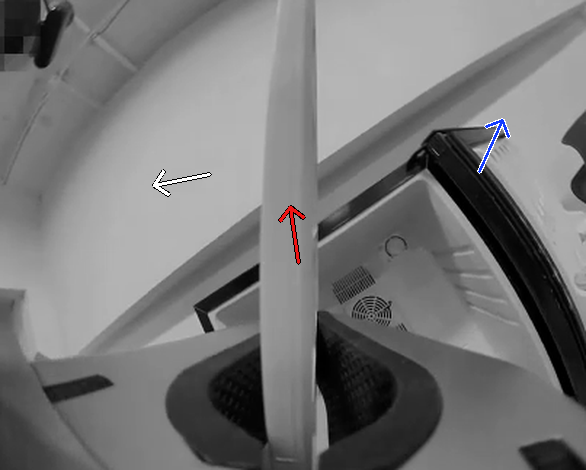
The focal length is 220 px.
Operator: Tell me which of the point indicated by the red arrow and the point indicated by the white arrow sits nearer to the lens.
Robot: the point indicated by the red arrow
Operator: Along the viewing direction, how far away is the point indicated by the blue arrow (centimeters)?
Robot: about 64.2 centimeters
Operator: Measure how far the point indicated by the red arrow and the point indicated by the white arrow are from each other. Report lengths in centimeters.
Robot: about 114.8 centimeters
